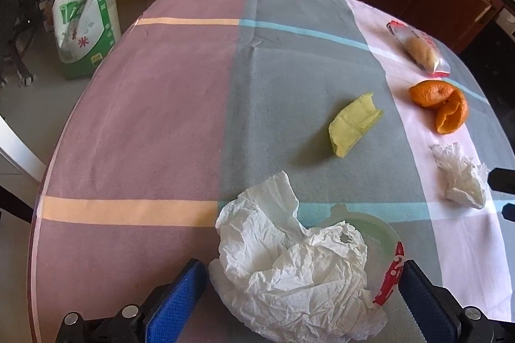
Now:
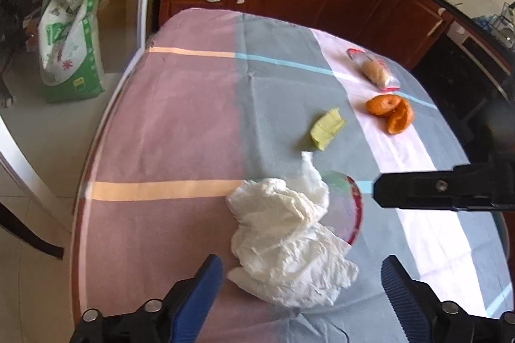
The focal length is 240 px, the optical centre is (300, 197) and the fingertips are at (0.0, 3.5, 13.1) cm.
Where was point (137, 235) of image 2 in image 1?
[81, 270]
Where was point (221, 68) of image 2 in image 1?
[218, 38]
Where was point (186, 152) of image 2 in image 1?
[146, 157]
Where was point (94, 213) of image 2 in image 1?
[43, 236]
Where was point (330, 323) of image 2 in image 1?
out of view
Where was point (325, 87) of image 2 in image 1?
[358, 66]
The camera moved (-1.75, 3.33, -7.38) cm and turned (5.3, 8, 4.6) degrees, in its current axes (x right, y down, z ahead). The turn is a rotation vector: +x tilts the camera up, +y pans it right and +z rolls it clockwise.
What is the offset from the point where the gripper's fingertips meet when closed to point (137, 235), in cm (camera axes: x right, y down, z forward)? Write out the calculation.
In image 1: (81, 270)
Lens distortion: too large to triangulate
Depth: about 14.1 cm
Right of the camera: about -11.7 cm
Down from the camera: about 2.8 cm
Offset = (right, down, depth) - fingertips = (-11.7, 2.8, 14.1) - (0.0, 3.5, 13.1) = (-11.7, -0.7, 1.0) cm
Would closing now pinch that exact spot? no
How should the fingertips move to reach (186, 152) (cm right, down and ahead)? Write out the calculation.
In image 1: (146, 157)
Lens distortion: too large to triangulate
Depth: about 18.7 cm
Right of the camera: about -9.9 cm
Down from the camera: about -3.9 cm
Offset = (right, down, depth) - fingertips = (-9.9, -3.9, 18.7) - (0.0, 3.5, 13.1) = (-9.9, -7.4, 5.6) cm
Would closing now pinch that exact spot? no
